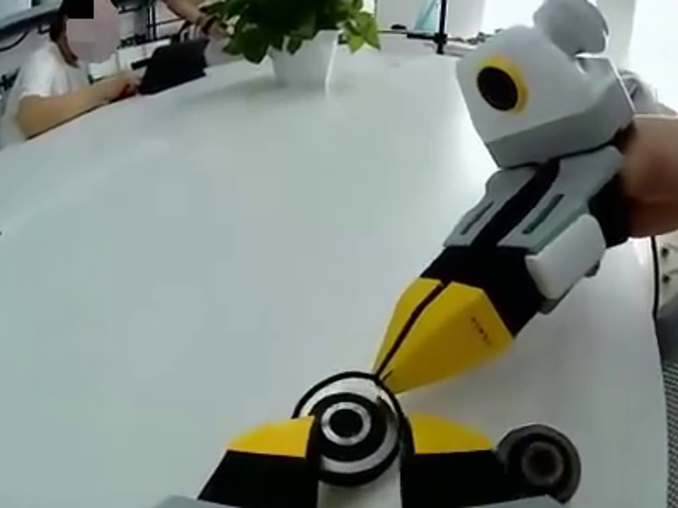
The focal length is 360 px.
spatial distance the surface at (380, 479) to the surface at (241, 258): 17.2 centimetres
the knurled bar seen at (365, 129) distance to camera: Not in this picture
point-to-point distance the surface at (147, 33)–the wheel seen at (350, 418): 291.4 centimetres
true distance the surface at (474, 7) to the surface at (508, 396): 517.0 centimetres
